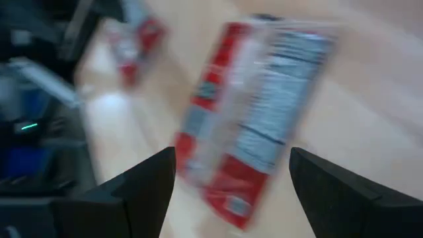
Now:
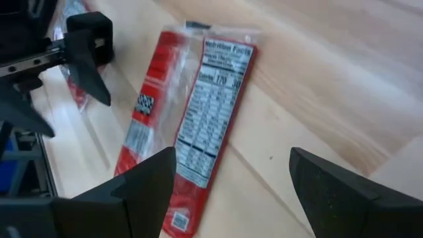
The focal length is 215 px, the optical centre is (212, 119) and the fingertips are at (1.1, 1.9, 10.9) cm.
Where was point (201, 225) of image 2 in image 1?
[257, 210]
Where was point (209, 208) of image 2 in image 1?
[268, 194]
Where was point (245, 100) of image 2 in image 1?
[315, 89]
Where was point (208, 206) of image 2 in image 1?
[267, 192]
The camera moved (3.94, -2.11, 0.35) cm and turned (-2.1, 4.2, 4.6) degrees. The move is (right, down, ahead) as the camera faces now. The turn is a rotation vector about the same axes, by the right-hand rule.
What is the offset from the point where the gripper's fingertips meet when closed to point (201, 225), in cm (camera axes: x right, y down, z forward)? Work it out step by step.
Match in image 1: (257, 210)
Lens distortion: small
With the camera's turn undone = (257, 210) rotated by (2.1, -4.2, -4.6) degrees = (247, 197)
Parallax in x = 247 - 201 = 46 px
Pixels from centre = 247 - 212 = 35 px
Depth = (focal length * move right - pixels from centre * move ahead) / parallax = (215 * 3.94 - 35 * 0.35) / 46 = (847.1 - 12.25) / 46 = 834.85 / 46 = 18.1 cm
Right of the camera = (x - centre x) * depth / focal length = (201 - 212) * 18.1 / 215 = -0.9 cm
Down from the camera = (y - centre y) * depth / focal length = (225 - 119) * 18.1 / 215 = 8.9 cm
Offset = (right, down, depth) - fingertips = (-0.9, 8.9, 18.1) - (1.1, 1.9, 10.9) = (-2.0, 7.0, 7.2) cm
Between the fingers? no
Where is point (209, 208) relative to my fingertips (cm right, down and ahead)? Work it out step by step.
Match in image 1: (268, 194)
Lens distortion: small
With the camera's turn undone = (268, 194) rotated by (2.1, -4.2, -4.6) degrees = (256, 180)
Parallax in x = 256 - 209 = 47 px
Pixels from centre = 256 - 212 = 44 px
Depth = (focal length * move right - pixels from centre * move ahead) / parallax = (215 * 3.94 - 44 * 0.35) / 47 = (847.1 - 15.4) / 47 = 831.7 / 47 = 17.7 cm
Right of the camera = (x - centre x) * depth / focal length = (209 - 212) * 17.7 / 215 = -0.2 cm
Down from the camera = (y - centre y) * depth / focal length = (208 - 119) * 17.7 / 215 = 7.3 cm
Offset = (right, down, depth) - fingertips = (-0.2, 7.3, 17.7) - (1.1, 1.9, 10.9) = (-1.3, 5.4, 6.8) cm
Between the fingers? no
